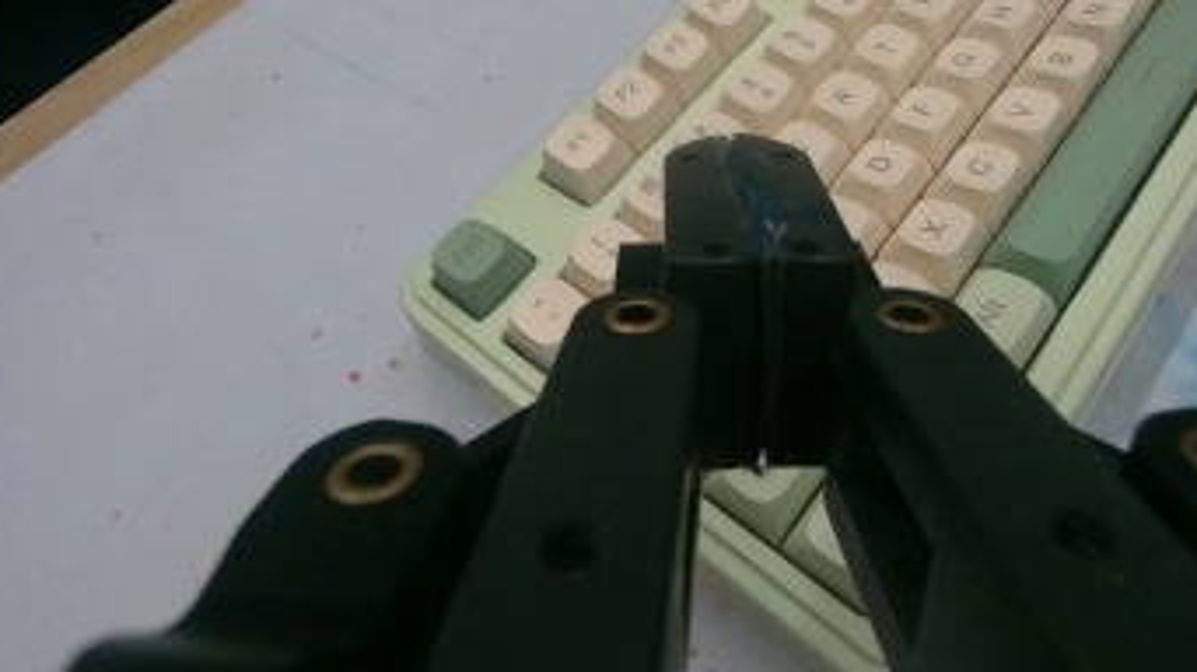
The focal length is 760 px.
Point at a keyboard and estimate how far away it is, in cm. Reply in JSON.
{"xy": [1006, 15], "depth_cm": 18.7}
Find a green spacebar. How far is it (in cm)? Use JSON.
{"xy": [1062, 222], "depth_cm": 15.4}
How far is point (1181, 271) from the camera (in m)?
0.170
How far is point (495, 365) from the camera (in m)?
0.169
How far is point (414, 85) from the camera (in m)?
0.285
